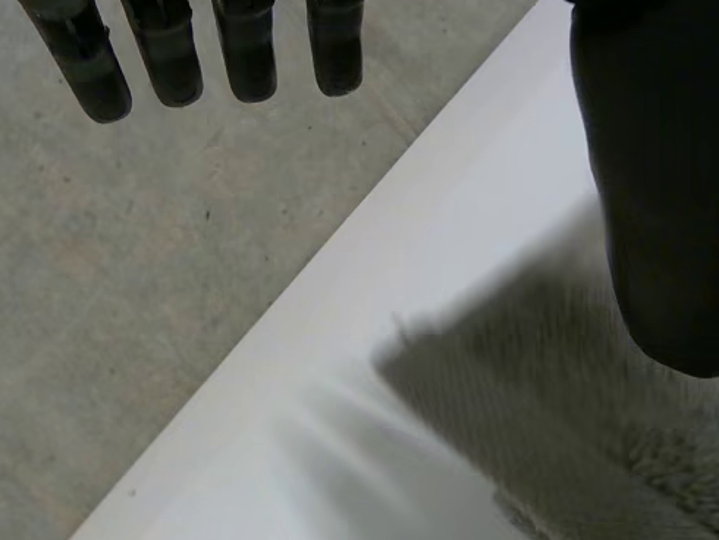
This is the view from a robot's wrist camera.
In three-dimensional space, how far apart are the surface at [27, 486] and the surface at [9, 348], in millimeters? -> 117 millimeters
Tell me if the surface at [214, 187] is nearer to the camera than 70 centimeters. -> yes
